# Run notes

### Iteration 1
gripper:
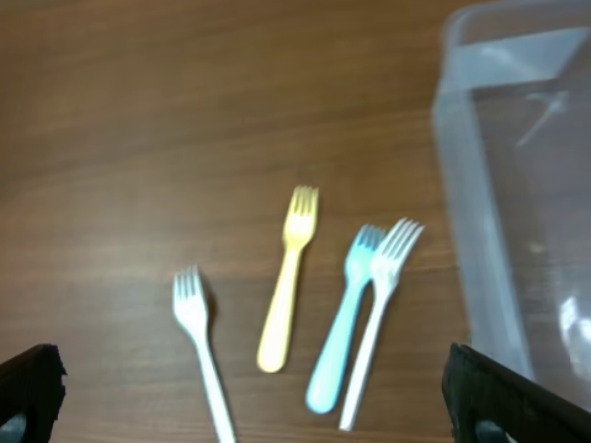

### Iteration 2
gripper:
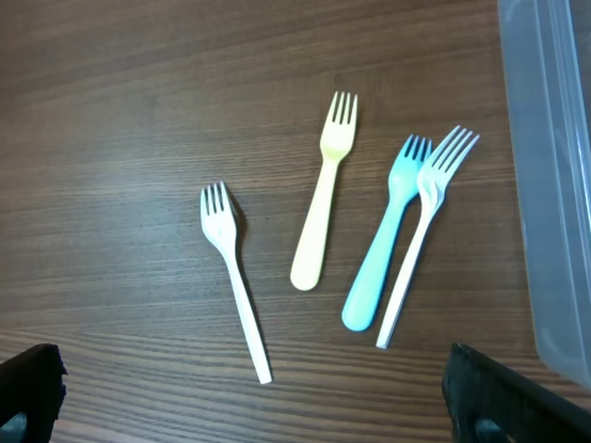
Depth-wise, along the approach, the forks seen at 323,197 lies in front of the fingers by 223 millimetres.
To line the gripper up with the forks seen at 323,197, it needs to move 54 millimetres right.
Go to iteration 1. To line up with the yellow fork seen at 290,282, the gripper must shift right.
